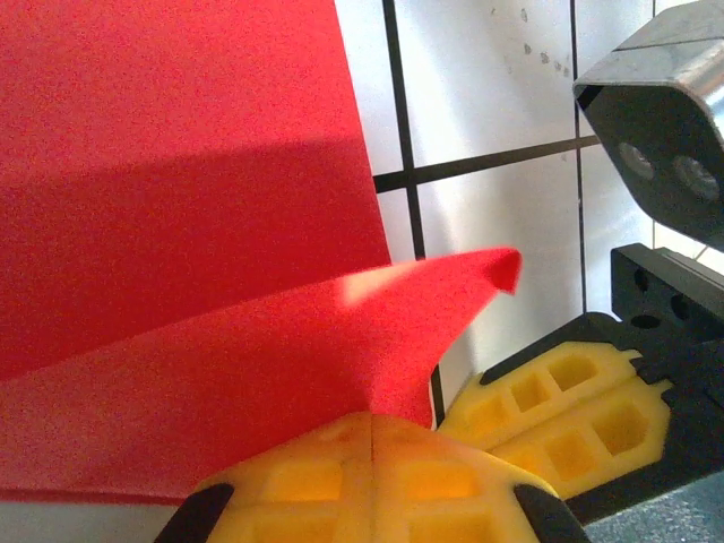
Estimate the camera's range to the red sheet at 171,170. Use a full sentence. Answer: The red sheet at 171,170 has a depth from the camera of 6.9 cm.
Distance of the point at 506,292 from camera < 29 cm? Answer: Yep
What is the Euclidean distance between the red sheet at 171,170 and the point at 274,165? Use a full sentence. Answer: Measured in 3D, the distance from the red sheet at 171,170 to the point at 274,165 is 1.9 cm.
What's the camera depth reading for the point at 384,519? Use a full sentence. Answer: Relative to the camera, the point at 384,519 sits at a depth of 5.6 cm.
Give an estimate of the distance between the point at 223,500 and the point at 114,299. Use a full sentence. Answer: Measured point to point, the point at 223,500 and the point at 114,299 are 3.2 cm apart.
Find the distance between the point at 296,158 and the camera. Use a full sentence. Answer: Measured from the camera, the point at 296,158 is 8.4 cm away.
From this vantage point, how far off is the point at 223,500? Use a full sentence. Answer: From where the picture was taken, the point at 223,500 is about 6.1 cm away.
